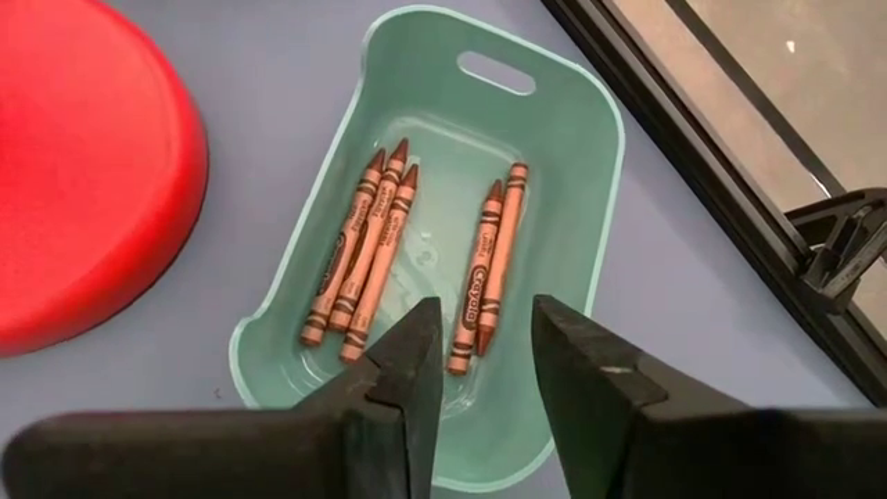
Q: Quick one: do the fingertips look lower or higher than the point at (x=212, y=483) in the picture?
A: The fingertips are higher in the picture.
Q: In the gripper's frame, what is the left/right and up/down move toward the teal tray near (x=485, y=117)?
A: The gripper should go 8 mm to the right and 39 mm up.
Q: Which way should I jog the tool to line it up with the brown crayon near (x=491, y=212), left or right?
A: Going by the photo, right.
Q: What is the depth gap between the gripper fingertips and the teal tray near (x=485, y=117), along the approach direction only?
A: Around 122 mm to go.
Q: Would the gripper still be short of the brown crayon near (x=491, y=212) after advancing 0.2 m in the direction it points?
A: No.
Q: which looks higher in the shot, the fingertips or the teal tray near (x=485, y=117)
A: In the shot, the teal tray near (x=485, y=117) appears higher than the fingertips.
